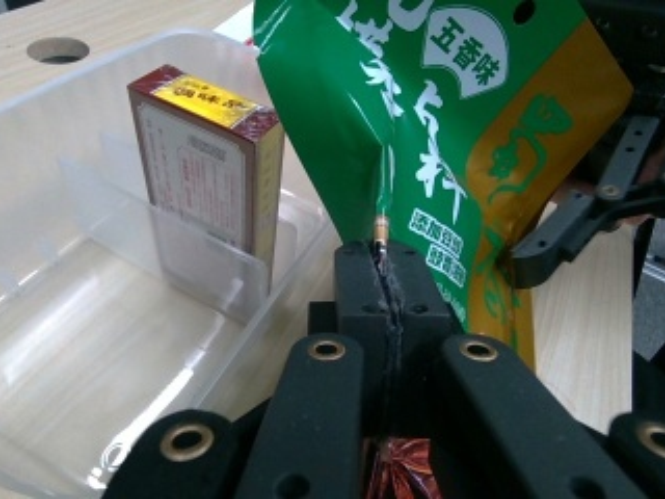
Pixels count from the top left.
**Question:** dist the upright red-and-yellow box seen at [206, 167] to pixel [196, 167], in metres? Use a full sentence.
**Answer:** As the crow flies, the upright red-and-yellow box seen at [206, 167] to pixel [196, 167] is 0.006 metres.

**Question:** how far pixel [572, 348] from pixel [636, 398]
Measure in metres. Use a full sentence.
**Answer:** The actual distance between pixel [572, 348] and pixel [636, 398] is close to 0.119 metres.

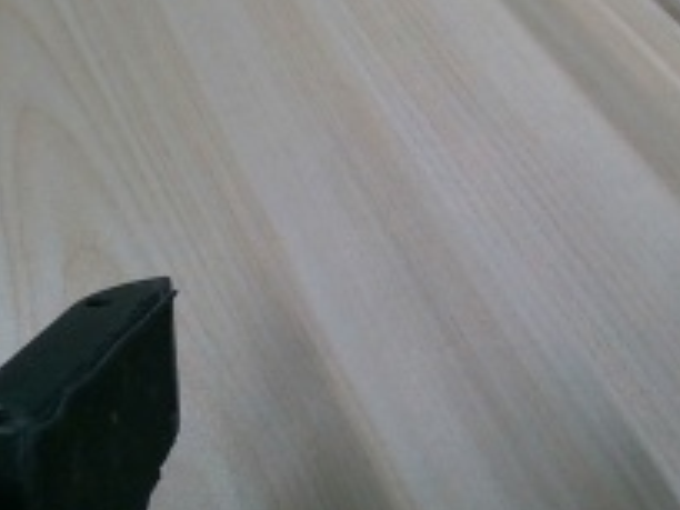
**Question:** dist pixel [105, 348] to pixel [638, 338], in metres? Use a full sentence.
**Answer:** As the crow flies, pixel [105, 348] to pixel [638, 338] is 0.094 metres.

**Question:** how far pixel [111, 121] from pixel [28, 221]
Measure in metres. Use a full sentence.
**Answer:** The actual distance between pixel [111, 121] and pixel [28, 221] is close to 0.030 metres.

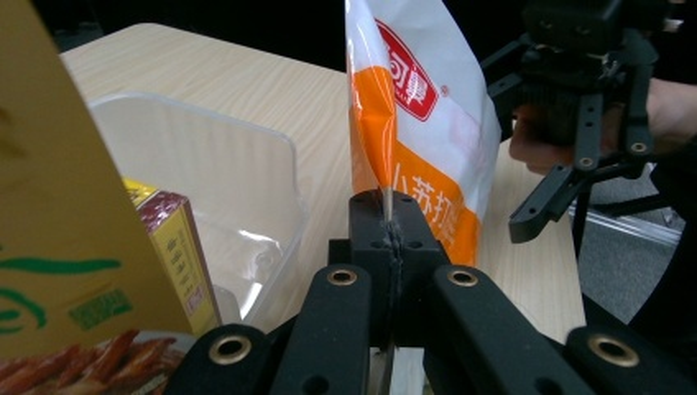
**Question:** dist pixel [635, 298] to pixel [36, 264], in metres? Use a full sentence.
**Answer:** As the crow flies, pixel [635, 298] to pixel [36, 264] is 1.357 metres.

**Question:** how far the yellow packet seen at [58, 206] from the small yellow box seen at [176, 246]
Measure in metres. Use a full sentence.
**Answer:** The actual distance between the yellow packet seen at [58, 206] and the small yellow box seen at [176, 246] is close to 0.047 metres.

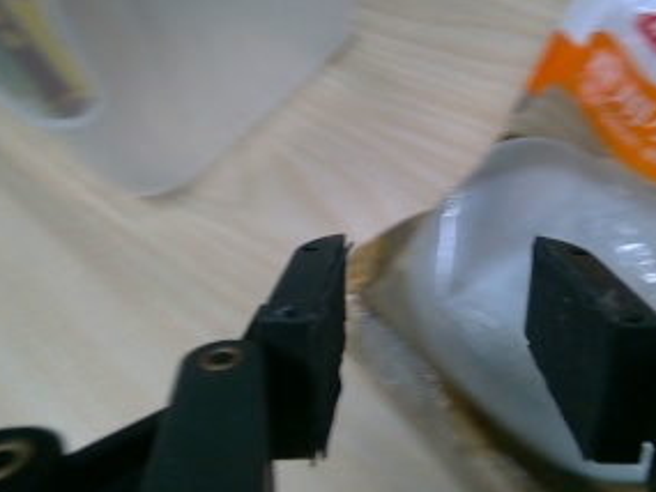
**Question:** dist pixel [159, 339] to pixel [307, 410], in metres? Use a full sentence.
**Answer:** As the crow flies, pixel [159, 339] to pixel [307, 410] is 0.115 metres.

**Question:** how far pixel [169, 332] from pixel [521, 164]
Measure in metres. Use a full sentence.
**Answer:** The actual distance between pixel [169, 332] and pixel [521, 164] is close to 0.133 metres.

